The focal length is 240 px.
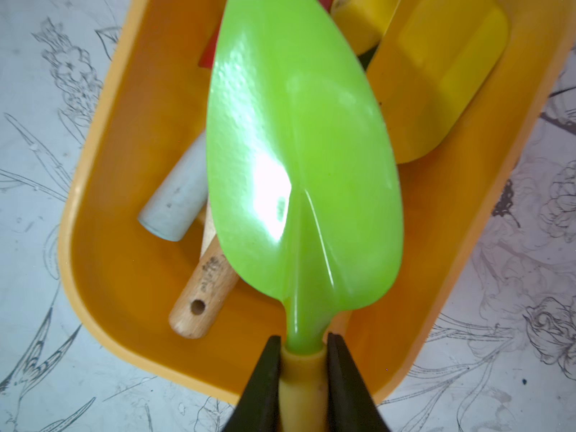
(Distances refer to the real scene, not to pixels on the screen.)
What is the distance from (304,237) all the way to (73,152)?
176mm

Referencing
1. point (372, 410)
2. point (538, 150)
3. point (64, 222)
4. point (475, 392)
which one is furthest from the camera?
point (475, 392)

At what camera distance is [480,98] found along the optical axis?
122mm

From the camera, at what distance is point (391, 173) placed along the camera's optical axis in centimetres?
7.3

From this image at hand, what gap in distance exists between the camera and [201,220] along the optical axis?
170 mm

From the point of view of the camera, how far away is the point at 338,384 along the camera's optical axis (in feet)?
0.230

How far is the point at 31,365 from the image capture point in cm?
18.9

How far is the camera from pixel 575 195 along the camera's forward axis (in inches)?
6.42

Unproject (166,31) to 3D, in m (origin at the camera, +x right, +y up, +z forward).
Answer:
(-0.053, 0.076, 0.110)

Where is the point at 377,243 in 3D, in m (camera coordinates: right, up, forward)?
(0.030, -0.008, 0.078)

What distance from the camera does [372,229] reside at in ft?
0.252

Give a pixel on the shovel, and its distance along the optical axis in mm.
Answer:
[301,149], 73 mm

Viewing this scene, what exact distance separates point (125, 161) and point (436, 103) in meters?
0.160

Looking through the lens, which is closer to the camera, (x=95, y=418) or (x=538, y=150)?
(x=538, y=150)

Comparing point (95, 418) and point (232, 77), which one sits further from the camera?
point (95, 418)

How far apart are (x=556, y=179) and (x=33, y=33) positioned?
36.1 cm

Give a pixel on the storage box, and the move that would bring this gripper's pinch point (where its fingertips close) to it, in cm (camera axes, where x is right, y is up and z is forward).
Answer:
(121, 283), offset (-9.0, 1.8, 3.2)

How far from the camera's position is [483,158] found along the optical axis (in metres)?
0.107

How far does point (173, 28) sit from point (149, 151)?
56 millimetres
